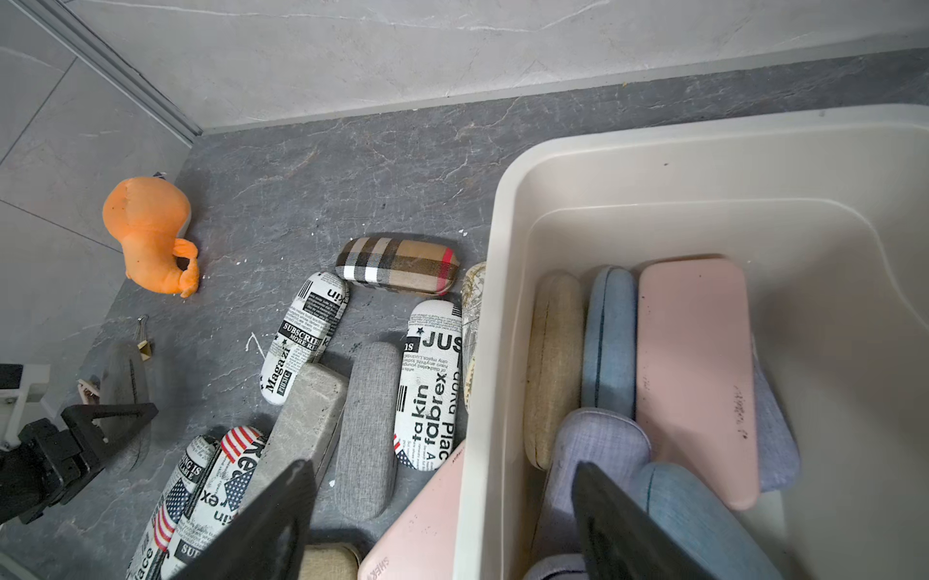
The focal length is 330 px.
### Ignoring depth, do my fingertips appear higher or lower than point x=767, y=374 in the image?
Lower

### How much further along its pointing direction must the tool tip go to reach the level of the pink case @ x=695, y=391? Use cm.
~11.7cm

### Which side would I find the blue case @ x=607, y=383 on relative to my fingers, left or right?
Right

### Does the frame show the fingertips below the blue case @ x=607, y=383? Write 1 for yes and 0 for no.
1

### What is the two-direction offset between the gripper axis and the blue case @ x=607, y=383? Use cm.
12.3cm right, 8.5cm down

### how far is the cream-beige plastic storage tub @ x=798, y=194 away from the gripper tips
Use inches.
~10.0in

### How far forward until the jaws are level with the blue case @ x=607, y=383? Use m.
~0.133m

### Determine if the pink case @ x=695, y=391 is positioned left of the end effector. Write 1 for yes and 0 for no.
0

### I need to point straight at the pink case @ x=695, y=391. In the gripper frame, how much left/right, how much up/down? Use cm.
17.6cm right, 7.7cm down

